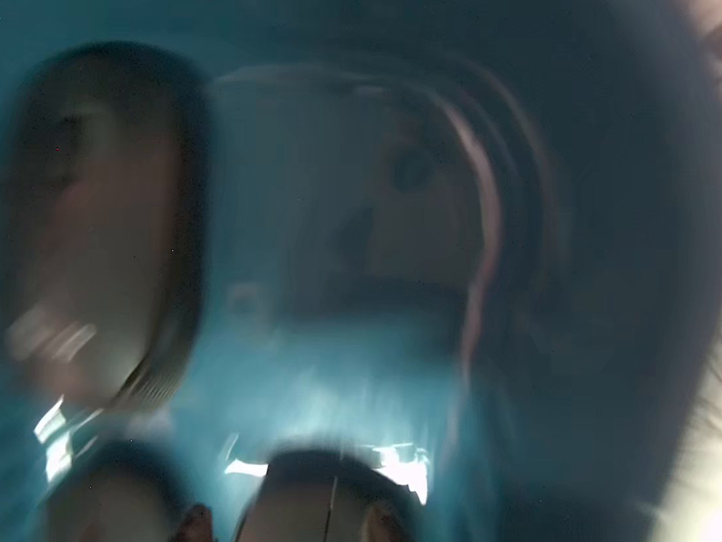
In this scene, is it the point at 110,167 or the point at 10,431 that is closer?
the point at 110,167

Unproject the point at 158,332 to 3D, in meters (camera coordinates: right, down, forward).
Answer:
(-0.053, 0.015, 0.108)

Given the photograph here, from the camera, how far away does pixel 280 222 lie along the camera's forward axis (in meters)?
0.123

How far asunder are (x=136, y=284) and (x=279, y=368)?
0.048m

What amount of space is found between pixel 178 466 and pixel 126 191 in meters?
0.087

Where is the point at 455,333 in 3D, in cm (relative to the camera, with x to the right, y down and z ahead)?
(2.4, 1.6, 12.4)

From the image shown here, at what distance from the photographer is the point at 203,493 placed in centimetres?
13.9

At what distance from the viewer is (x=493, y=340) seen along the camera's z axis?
4.89 inches

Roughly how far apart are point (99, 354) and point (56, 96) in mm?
63

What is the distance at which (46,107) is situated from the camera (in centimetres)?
10.3

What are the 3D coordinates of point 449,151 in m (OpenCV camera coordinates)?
(0.021, -0.028, 0.116)

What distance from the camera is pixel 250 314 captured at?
12.9cm

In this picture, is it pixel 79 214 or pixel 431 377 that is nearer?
pixel 79 214

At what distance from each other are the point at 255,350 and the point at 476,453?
0.224 ft

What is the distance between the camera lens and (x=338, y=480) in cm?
12.8

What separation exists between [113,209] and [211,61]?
0.144 ft

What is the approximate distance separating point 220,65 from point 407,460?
0.114m

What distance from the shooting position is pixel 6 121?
0.106 meters

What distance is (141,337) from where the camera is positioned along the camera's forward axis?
0.352 ft

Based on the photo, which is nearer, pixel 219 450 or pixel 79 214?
pixel 79 214

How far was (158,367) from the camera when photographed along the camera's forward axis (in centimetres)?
11.2
